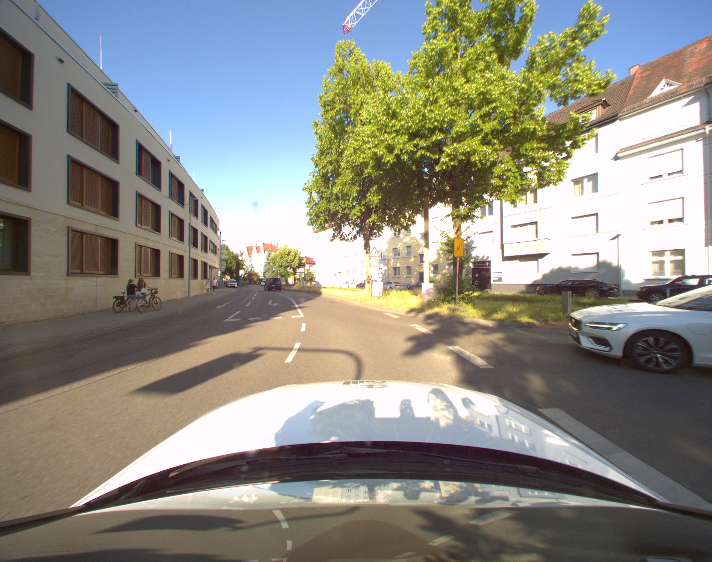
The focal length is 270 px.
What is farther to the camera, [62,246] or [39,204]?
[62,246]

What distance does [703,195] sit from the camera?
55.0 ft

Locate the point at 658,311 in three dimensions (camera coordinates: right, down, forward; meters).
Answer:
(4.76, 0.51, 4.26)

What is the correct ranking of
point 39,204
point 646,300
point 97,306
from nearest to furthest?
point 646,300 < point 39,204 < point 97,306

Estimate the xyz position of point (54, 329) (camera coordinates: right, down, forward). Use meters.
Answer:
(-9.62, 1.55, 8.36)

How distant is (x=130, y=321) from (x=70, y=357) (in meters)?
5.00

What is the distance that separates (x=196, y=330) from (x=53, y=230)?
817 centimetres

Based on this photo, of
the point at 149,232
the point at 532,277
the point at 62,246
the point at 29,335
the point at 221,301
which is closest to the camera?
the point at 29,335

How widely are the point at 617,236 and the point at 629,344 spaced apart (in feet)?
72.4

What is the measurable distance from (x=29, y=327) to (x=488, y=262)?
3544 cm

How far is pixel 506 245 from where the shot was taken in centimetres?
2601

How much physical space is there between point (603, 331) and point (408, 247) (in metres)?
34.8

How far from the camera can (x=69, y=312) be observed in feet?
37.1

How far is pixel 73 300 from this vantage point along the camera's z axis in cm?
1146

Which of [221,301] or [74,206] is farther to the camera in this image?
[221,301]

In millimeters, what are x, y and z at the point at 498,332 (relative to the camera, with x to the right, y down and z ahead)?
(3602, 1377, 6988)

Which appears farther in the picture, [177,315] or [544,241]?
[544,241]

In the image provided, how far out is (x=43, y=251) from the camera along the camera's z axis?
1018 centimetres

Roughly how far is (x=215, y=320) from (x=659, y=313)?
486 inches

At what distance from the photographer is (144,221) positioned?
16.9 metres

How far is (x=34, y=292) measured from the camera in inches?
387

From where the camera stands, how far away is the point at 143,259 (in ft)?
55.3

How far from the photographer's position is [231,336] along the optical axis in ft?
24.2
